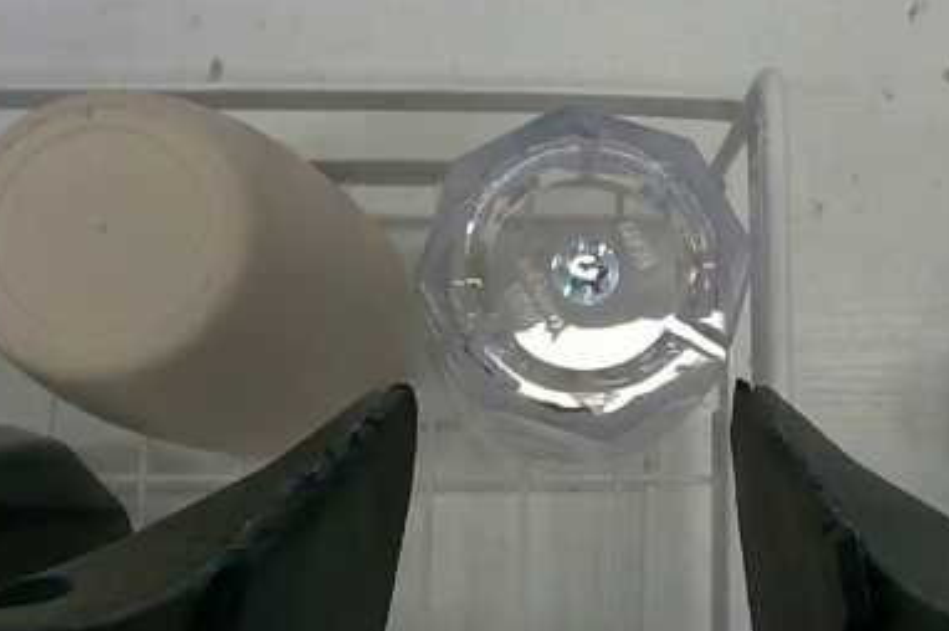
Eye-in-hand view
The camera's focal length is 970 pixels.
<question>With columns numbered from the right edge, is the column shift that would bring the beige cup to the centre positive or negative?</question>
<answer>Negative</answer>
<question>Where should a robot be, left or right of the beige cup, to push it away from the side edge of the picture it's nearest?</question>
<answer>Left</answer>
